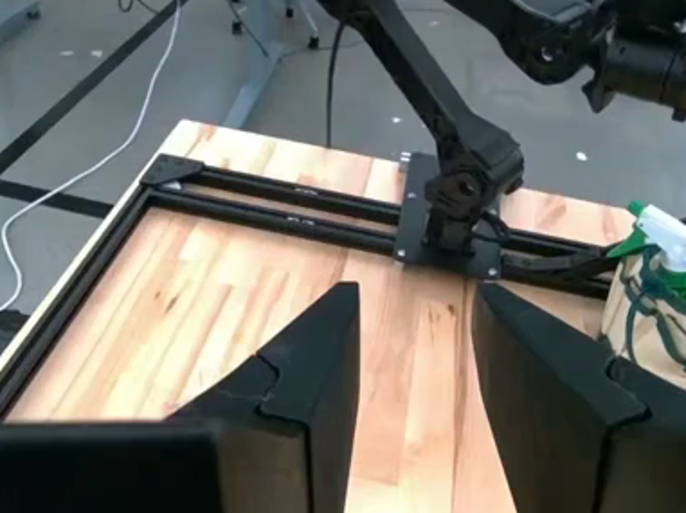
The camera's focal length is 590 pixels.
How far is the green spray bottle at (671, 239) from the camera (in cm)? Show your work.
Physical size ≈ 4.9 cm
Edge pixels: (656, 267), (682, 222)
Size in pixels = √((682 - 656)² + (267 - 222)²) = 52 px
Depth = focal length × physical size / size in pixels = 590 × 4.9 / 52 = 55.6 cm
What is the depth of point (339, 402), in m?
0.079
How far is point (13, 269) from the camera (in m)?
1.650
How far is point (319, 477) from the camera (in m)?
0.068
